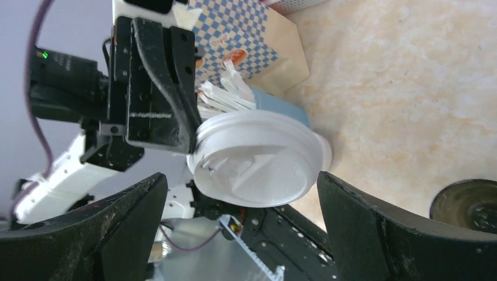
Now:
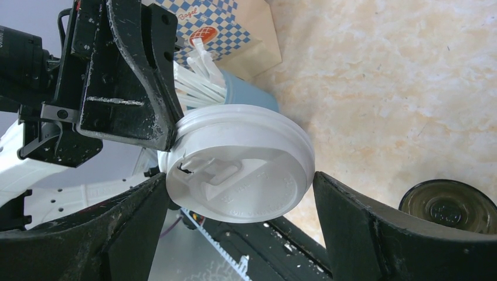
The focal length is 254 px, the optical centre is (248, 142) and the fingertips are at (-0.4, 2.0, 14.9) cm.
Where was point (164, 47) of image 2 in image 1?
[185, 62]
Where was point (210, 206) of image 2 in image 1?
[235, 195]
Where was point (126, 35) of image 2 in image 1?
[152, 60]
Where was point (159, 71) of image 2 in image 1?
[181, 85]
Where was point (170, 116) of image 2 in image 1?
[190, 126]
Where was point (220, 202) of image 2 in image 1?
[243, 191]
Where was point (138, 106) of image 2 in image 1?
[166, 118]
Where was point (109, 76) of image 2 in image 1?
[144, 95]
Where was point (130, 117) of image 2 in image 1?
[163, 127]
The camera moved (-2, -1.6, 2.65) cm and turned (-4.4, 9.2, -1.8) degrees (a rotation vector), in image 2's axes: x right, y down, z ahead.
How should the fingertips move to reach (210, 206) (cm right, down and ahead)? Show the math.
In image 1: (235, 195)
Lens distortion: small
Corrected for the turn = (235, 195) rotated by (4.4, -9.2, 1.8) degrees = (192, 175)
Shift in y = 175 − 206 = -31 px
Pixels from centre = 175 − 142 = 33 px
Depth = (focal length × move down − pixels from centre × move ahead) / shift = (254 × (-1.6) − 33 × 2.65) / (-31) = (-406.4 − 87.45) / (-31) = -493.85 / (-31) = 15.9 cm
Right of the camera = (x − centre x) × depth / focal length = (210 − 248) × 15.9 / 254 = -2.4 cm
Down from the camera = (y − centre y) × depth / focal length = (206 − 142) × 15.9 / 254 = 4.0 cm
Offset = (right, down, depth) − fingertips = (-2.4, 4.0, 15.9) − (-0.4, 2.0, 14.9) = (-2.0, 2.0, 1.0) cm
Is that point where the fingertips would close? no
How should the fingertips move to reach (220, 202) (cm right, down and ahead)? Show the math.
In image 1: (243, 191)
Lens distortion: small
Corrected for the turn = (243, 191) rotated by (4.4, -9.2, 1.8) degrees = (201, 171)
Shift in y = 171 − 202 = -31 px
Pixels from centre = 171 − 142 = 29 px
Depth = (focal length × move down − pixels from centre × move ahead) / shift = (254 × (-1.6) − 29 × 2.65) / (-31) = (-406.4 − 76.85) / (-31) = -483.25 / (-31) = 15.6 cm
Right of the camera = (x − centre x) × depth / focal length = (220 − 248) × 15.6 / 254 = -1.7 cm
Down from the camera = (y − centre y) × depth / focal length = (202 − 142) × 15.6 / 254 = 3.7 cm
Offset = (right, down, depth) − fingertips = (-1.7, 3.7, 15.6) − (-0.4, 2.0, 14.9) = (-1.3, 1.7, 0.7) cm
Is that point where the fingertips would close? maybe
